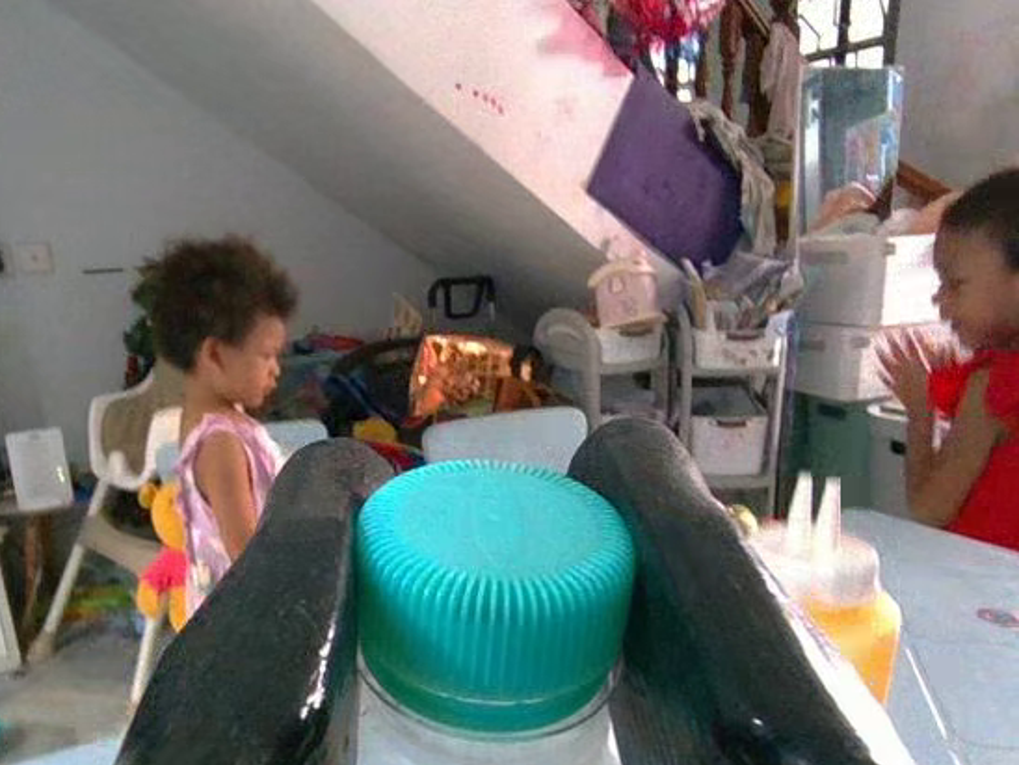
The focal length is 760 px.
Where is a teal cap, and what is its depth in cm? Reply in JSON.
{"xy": [495, 566], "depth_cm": 7.3}
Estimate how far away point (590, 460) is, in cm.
9.8
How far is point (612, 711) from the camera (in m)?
0.08
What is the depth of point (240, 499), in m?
0.99
